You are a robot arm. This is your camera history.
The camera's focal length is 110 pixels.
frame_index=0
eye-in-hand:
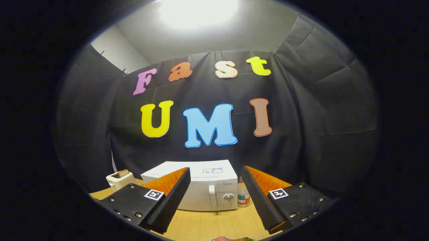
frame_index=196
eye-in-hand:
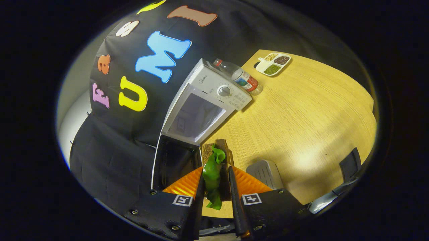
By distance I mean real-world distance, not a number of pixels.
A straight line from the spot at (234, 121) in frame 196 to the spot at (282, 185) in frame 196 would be 0.32 metres long.
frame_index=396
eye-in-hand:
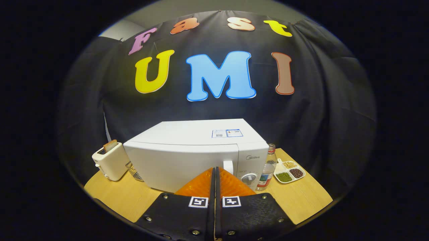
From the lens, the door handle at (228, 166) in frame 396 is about 0.20 metres away.
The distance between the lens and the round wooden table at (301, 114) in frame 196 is 0.24 metres.
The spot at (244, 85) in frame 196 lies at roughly 0.35 metres from the camera.
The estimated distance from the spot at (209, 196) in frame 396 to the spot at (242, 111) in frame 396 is 0.51 metres.
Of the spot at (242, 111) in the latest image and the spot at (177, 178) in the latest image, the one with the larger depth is the spot at (242, 111) in the latest image.
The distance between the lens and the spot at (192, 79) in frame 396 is 0.52 metres.
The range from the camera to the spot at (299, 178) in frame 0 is 0.57 metres.
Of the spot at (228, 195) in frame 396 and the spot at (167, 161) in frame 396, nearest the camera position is the spot at (228, 195) in frame 396.
